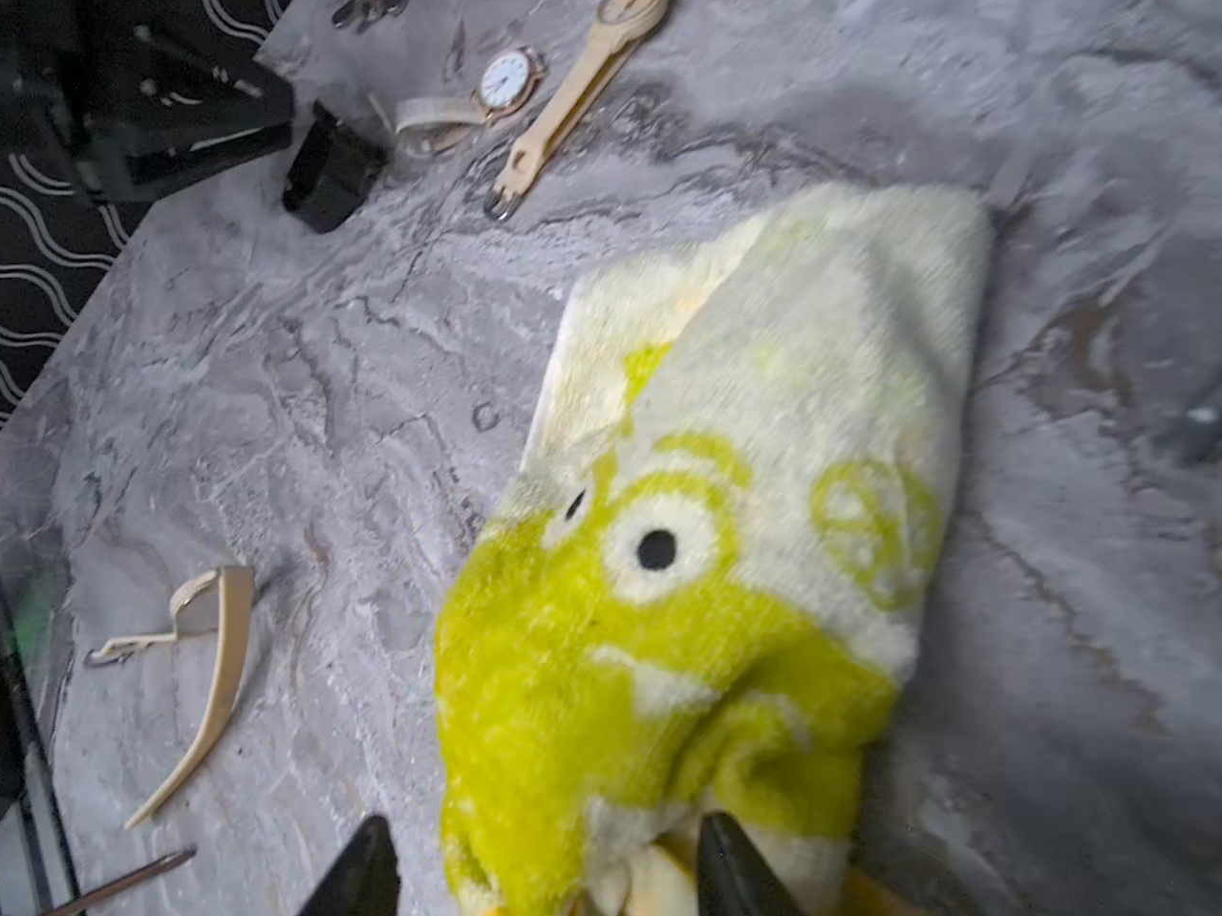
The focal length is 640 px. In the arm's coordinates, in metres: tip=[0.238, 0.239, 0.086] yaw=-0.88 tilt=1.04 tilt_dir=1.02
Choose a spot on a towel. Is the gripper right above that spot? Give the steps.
Towel: pixel (702, 543)
Spot straight below the gripper: (657, 857)
Offset right in the image ≈ 0.020 m
Offset up in the image ≈ 0.055 m
Image right, in the arm's axes = (cos(yaw), sin(yaw)) = (cos(-0.88), sin(-0.88)) = (0.637, -0.771)
Image up, in the arm's axes = (-sin(yaw), cos(yaw)) = (0.771, 0.637)
Move = offset right × image right + offset up × image up = 0.020 × (0.637, -0.771) + 0.055 × (0.771, 0.637) = (0.055, 0.020) m
Goal = tip + move = (0.238, 0.239) + (0.055, 0.020) = (0.293, 0.259) m
Length of the move = √(0.055² + 0.020²) = 0.059 m
Lined up (within 0.02 m)? 0.059 ≥ 0.02, so no
